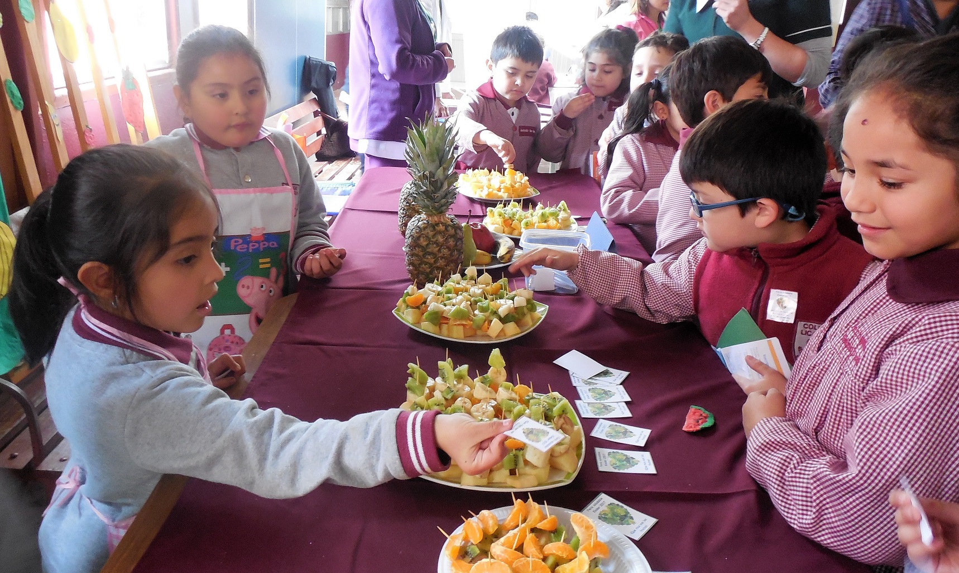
Can you tell how far the pineapple at x=432, y=204 is from the camera? I need it in cm. Round it. Digits only. -> 153
distance from camera to the white platter of fruit skewers at x=502, y=406? I need it in cm. Round it. Digits only. -> 104
Distance of the white paper slip at x=619, y=516 from the lens? I need it in cm. Round it. Digits only. -> 93
Tell me the distance from the viewpoint to point x=41, y=82. I need it in cm. Round it. Digits only. -> 190
Please verify whether the lens is less than 200 centimetres from the white plate at x=554, y=472. -> Yes.
What's the distance to the clear plastic container at x=552, y=239 from the camera position? I need it in cm. Round it. Digits only. -> 173
What depth does the camera see point x=957, y=246 at? I need it in cm. Round it. Digits only. -> 90
